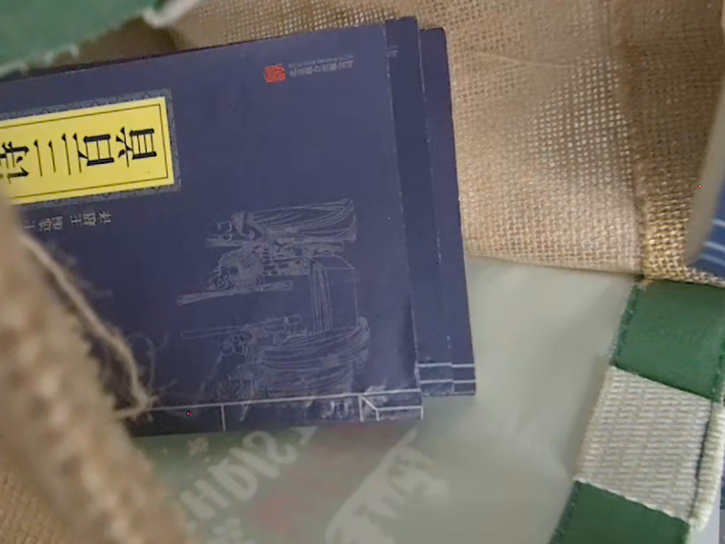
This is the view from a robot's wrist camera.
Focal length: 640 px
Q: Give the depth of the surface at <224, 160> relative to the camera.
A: Its depth is about 7.9 in.
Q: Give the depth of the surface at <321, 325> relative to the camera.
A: Its depth is about 8.3 in.
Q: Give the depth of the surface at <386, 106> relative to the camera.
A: Its depth is about 8.4 in.
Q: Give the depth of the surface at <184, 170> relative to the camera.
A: Its depth is about 7.8 in.
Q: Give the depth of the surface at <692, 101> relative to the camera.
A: Its depth is about 9.4 in.
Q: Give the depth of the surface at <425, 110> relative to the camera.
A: Its depth is about 8.5 in.
